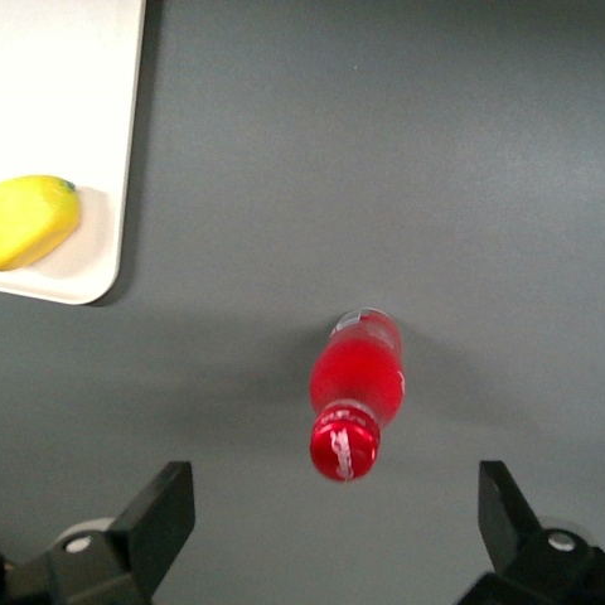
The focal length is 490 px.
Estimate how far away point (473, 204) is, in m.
0.352
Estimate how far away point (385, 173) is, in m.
0.350
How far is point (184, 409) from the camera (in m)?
0.383
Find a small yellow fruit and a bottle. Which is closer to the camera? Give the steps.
Small yellow fruit: pixel (18, 221), depth: about 31.7 cm
Bottle: pixel (357, 377), depth: about 23.3 cm
Depths: 23.3 < 31.7
Answer: bottle
